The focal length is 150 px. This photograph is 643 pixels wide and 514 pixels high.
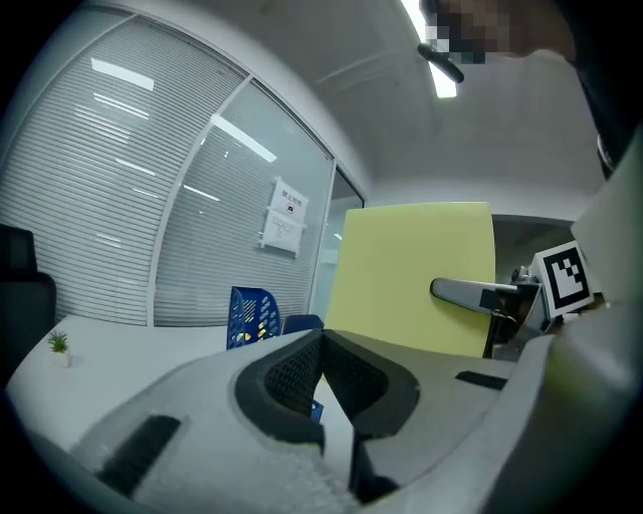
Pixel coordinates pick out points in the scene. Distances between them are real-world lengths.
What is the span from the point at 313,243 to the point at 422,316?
3.822ft

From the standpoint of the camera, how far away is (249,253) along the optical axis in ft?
2.800

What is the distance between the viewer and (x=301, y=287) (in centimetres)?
121.6

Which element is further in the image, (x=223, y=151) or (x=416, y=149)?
(x=416, y=149)

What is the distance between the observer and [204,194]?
626mm

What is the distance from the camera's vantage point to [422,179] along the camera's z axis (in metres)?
1.927

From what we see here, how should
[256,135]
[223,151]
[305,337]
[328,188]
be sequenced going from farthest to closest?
[328,188] > [256,135] > [223,151] > [305,337]

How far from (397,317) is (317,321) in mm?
992

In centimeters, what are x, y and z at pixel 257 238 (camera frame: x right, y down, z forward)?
(-39.1, -10.9, 89.1)

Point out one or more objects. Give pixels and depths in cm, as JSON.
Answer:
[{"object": "white notice", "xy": [286, 211], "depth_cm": 104.0}]

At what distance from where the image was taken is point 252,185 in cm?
83.2

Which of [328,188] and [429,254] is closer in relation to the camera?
[429,254]

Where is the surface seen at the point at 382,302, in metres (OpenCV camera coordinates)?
(0.095, 0.073, 0.221)

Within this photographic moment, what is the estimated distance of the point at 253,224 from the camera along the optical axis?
866mm

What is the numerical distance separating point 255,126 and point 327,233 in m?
1.102

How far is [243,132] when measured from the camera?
72.6cm

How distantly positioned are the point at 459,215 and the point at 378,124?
2835 mm

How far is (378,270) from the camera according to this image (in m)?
0.238
